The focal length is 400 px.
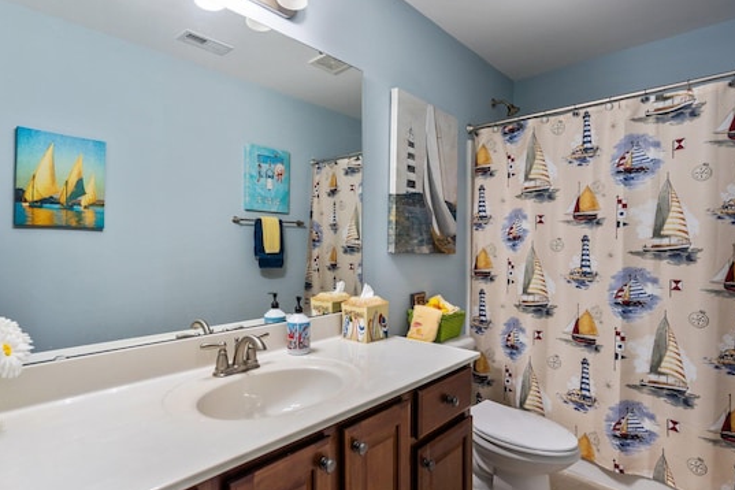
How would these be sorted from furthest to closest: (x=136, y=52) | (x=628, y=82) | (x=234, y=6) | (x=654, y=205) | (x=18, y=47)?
(x=628, y=82) > (x=654, y=205) > (x=234, y=6) > (x=136, y=52) > (x=18, y=47)

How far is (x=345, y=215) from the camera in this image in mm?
1638

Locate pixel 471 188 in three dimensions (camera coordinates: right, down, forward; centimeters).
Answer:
(61, -34, 239)

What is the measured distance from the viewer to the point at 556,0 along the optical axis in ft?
6.36

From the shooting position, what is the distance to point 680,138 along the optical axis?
71.0 inches

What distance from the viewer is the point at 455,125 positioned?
218 cm

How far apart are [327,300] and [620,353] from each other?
1.42 m

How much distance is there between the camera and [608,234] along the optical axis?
1964mm

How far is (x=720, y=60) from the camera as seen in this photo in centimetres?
216

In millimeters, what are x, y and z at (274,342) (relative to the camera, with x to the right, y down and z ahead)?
(-329, 342, 1378)

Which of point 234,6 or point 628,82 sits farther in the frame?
point 628,82

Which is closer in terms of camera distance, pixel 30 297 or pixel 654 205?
pixel 30 297

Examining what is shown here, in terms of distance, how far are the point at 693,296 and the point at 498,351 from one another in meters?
0.91

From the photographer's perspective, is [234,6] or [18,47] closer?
[18,47]

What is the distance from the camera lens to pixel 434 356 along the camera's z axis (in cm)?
139

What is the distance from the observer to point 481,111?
8.12 ft

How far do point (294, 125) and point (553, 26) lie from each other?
161cm

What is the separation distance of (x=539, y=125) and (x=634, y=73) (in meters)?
0.78

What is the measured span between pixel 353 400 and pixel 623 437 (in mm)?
1664

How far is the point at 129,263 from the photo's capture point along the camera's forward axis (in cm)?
105

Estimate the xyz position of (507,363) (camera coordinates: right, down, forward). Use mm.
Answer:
(768, 657, 2256)

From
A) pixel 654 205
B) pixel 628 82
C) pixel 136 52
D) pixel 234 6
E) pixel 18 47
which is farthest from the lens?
pixel 628 82

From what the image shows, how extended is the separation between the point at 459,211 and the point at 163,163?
1633 millimetres
